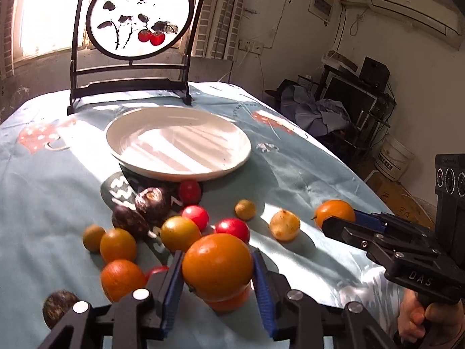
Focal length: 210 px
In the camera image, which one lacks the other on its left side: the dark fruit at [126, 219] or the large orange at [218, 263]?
the dark fruit
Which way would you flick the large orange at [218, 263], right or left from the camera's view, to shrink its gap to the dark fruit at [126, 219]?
left
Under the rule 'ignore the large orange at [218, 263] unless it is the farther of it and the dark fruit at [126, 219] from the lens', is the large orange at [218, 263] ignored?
yes
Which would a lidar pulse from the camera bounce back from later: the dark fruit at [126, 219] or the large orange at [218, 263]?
the dark fruit
